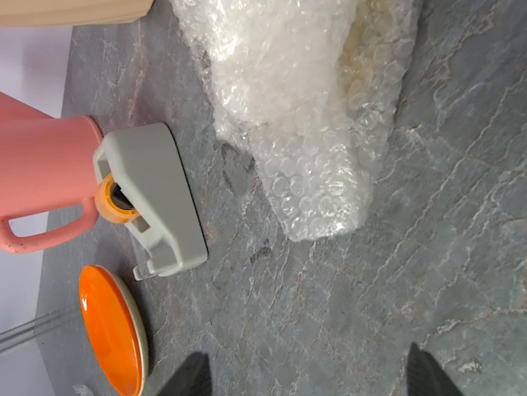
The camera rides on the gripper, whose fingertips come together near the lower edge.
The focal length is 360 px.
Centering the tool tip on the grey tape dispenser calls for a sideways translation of 4.5 inches to the left.
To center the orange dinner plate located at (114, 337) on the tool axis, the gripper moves 9.0 inches to the left and 10.9 inches down.
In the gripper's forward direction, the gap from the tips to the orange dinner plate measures 9.7 inches.
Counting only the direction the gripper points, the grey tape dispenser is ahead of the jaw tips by 7.1 inches.
